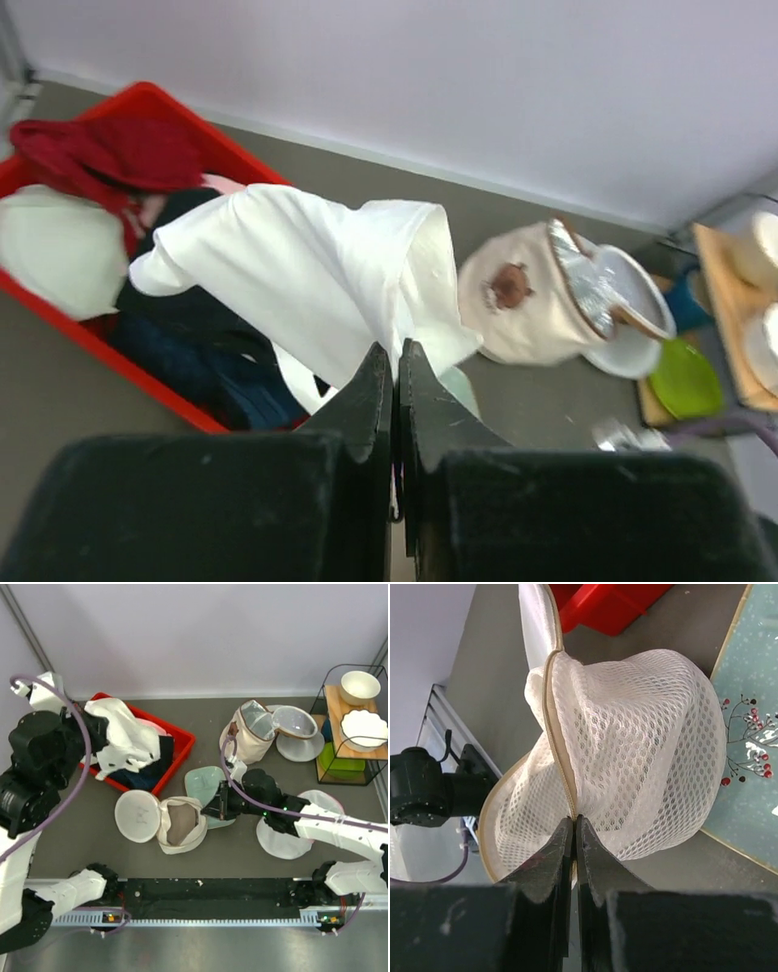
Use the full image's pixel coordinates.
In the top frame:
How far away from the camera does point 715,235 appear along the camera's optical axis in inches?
28.69

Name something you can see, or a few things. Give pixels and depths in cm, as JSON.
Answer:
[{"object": "dark garment", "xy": [207, 327], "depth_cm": 44.7}]

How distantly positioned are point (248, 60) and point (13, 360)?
0.444 metres

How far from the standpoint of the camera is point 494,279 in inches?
25.62

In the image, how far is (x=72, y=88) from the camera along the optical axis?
0.622 m

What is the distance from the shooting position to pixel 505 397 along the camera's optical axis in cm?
67.0

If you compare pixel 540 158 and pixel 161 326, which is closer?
pixel 161 326

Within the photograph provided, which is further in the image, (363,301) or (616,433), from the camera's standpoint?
(616,433)

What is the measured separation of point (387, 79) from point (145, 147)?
12.74 inches

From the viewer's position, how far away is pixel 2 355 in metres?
0.480

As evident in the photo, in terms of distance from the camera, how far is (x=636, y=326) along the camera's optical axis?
0.636 m

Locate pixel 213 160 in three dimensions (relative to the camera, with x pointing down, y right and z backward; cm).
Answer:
(-16.7, -23.0, -59.9)

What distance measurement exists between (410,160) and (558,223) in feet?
0.876

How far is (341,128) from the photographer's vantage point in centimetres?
72.6

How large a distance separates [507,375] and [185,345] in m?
0.433

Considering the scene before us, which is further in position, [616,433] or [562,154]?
[562,154]

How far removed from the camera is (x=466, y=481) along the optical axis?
0.033m

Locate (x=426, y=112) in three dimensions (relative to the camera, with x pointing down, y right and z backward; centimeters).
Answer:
(-26.7, 4.6, -70.2)
